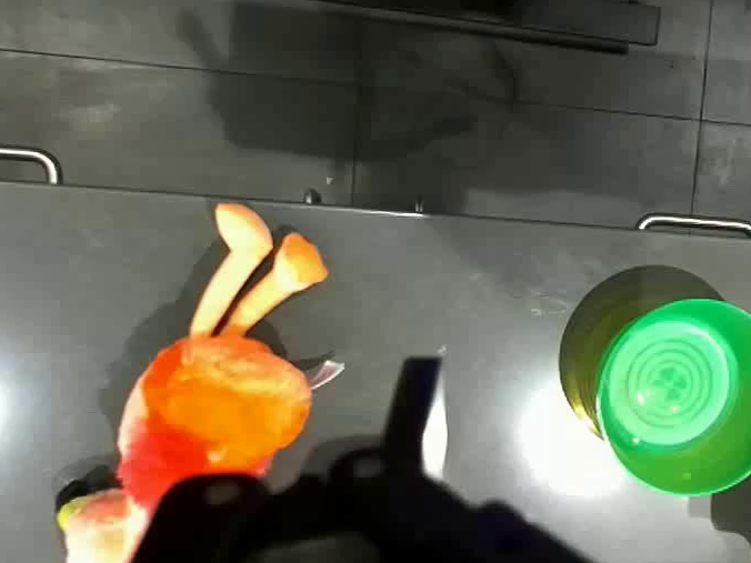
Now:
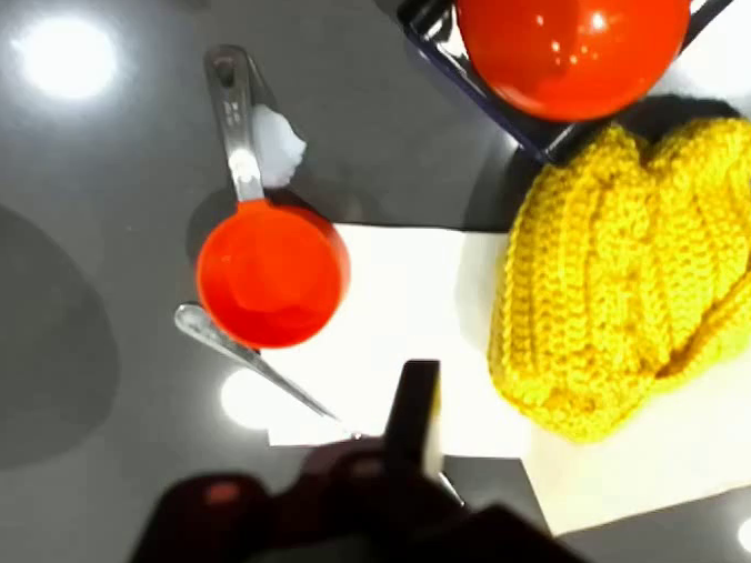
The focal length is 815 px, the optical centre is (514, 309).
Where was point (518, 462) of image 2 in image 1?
out of view
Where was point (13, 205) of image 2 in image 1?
out of view
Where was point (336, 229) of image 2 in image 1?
out of view
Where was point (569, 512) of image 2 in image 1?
out of view
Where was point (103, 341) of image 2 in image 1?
out of view
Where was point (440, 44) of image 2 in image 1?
out of view
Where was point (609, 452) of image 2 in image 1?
out of view
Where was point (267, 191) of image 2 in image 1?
out of view
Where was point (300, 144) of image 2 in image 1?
out of view
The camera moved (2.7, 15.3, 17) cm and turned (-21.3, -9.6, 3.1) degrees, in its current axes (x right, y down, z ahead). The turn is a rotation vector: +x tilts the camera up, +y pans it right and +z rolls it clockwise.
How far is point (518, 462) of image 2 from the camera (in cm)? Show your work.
Same point in image 1: out of view, so can't triangulate
Estimated depth ≈ 51.1 cm
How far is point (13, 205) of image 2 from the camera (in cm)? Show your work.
Same point in image 1: out of view, so can't triangulate
Estimated depth ≈ 43.2 cm
